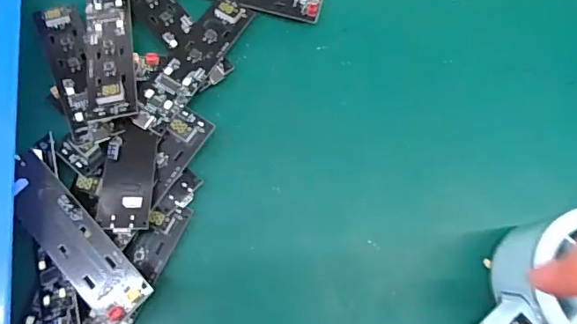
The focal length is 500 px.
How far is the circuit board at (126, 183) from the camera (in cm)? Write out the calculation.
Edges: (131, 122), (115, 232)
Actual span ≈ 5.2 cm
Apparent span = sqrt((131 - 115)^2 + (232 - 122)^2) = 111 px
Distance from the camera = focal length * actual span / apparent span = 500 * 5.2 / 111 = 23.4 cm
